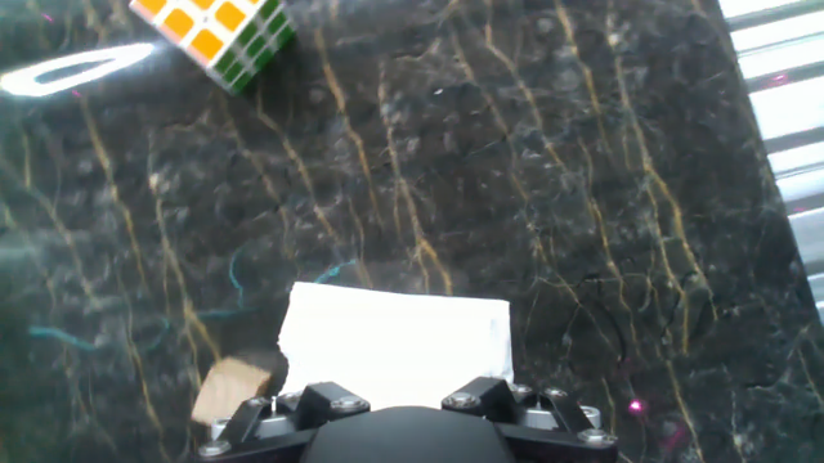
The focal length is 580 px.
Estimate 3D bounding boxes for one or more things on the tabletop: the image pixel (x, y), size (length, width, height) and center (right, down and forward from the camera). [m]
1. brown cardboard piece: [229, 382]; [0.034, 0.031, 0.030]; [-0.101, 0.092, 0.337] m

